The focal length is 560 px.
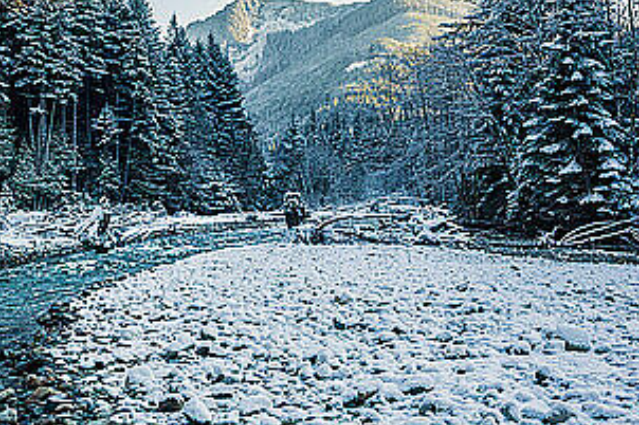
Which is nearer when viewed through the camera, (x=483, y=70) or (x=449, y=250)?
(x=449, y=250)

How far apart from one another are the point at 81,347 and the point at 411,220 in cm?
2392

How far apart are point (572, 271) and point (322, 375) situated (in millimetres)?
8051

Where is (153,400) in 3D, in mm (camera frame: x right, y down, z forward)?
(-1663, 1862, 5410)

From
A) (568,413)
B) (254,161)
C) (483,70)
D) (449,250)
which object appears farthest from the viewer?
(254,161)

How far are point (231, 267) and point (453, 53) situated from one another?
20674 mm

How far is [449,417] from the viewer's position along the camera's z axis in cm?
489

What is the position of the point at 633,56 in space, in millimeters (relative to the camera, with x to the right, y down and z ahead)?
(14324, -7385, 28942)

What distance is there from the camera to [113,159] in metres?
41.4

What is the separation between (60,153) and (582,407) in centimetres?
3845

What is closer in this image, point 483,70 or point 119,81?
point 483,70

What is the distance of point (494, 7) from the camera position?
26.8 m

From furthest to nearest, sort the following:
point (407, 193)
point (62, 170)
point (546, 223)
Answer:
point (407, 193)
point (62, 170)
point (546, 223)

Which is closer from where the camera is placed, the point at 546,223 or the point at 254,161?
the point at 546,223

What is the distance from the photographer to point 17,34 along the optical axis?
1419 inches

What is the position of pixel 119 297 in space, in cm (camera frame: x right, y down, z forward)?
(-387, 163, 1036)

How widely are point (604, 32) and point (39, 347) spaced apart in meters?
19.4

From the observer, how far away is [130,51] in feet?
141

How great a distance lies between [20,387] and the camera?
5823 millimetres

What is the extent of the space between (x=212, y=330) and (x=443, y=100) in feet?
93.1

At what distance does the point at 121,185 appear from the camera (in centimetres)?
4186

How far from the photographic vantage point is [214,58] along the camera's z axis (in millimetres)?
53255

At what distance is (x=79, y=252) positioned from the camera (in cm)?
2162
